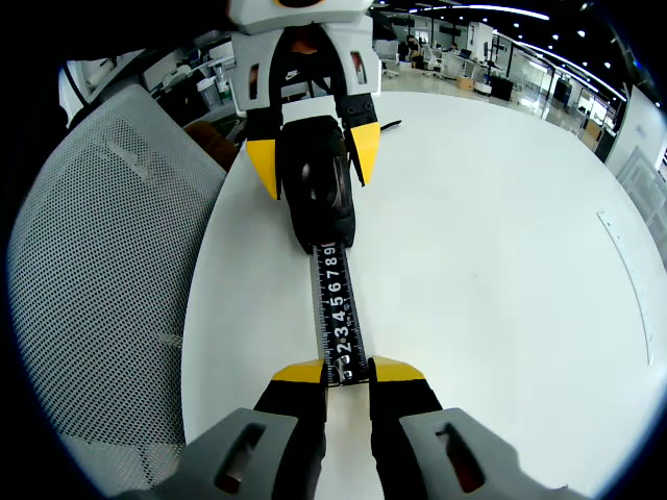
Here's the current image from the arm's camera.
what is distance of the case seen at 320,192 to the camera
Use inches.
5.1 inches.

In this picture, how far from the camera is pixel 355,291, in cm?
15.3 centimeters.

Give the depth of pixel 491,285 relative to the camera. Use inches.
5.6 inches.

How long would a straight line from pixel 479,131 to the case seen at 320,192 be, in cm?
35.4 centimeters.

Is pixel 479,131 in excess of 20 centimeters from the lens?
Yep.

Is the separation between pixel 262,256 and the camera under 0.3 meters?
Yep.

